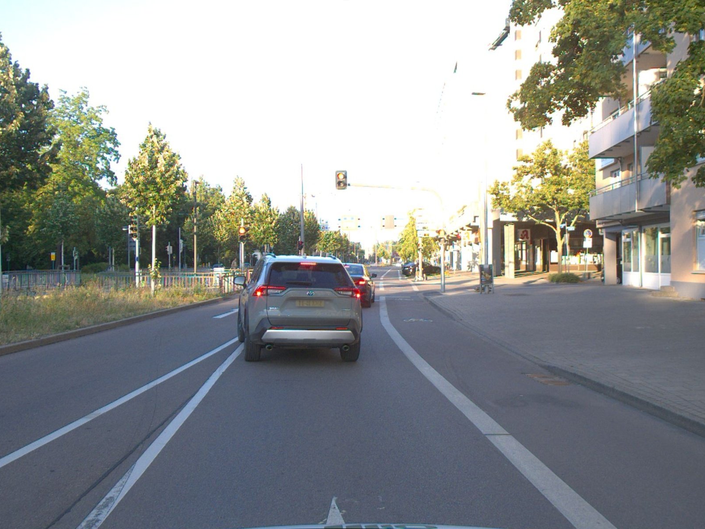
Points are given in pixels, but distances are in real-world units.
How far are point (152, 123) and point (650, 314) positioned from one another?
59.5ft

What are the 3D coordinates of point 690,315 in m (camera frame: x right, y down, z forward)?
(8.10, 1.16, 17.15)

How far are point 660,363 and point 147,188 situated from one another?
68.0 feet

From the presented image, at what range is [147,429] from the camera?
658 centimetres

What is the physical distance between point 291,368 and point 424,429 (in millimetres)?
4210

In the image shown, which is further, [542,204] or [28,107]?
[542,204]

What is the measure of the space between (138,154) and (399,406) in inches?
788

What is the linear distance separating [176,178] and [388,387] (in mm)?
18549

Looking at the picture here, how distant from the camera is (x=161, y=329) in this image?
16330mm

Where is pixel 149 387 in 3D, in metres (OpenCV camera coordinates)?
(-2.56, 1.48, 8.93)

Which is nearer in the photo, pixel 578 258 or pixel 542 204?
pixel 542 204

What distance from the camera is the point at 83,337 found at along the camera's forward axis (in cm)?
1419

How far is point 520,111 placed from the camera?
20.5m

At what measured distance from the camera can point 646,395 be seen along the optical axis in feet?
27.0

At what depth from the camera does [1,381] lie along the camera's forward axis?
914 cm

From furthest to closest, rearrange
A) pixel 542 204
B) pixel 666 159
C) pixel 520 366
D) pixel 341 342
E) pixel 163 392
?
pixel 542 204
pixel 666 159
pixel 520 366
pixel 341 342
pixel 163 392

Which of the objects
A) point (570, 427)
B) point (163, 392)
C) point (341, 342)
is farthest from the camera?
point (341, 342)

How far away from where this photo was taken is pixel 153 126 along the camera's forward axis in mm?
26188

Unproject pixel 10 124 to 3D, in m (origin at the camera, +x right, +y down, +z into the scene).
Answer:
(-7.31, -2.86, 15.08)

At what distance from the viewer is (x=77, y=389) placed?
872 cm

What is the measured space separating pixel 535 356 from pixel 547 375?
5.28 feet

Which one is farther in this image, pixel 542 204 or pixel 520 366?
pixel 542 204

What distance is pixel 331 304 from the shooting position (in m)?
10.6
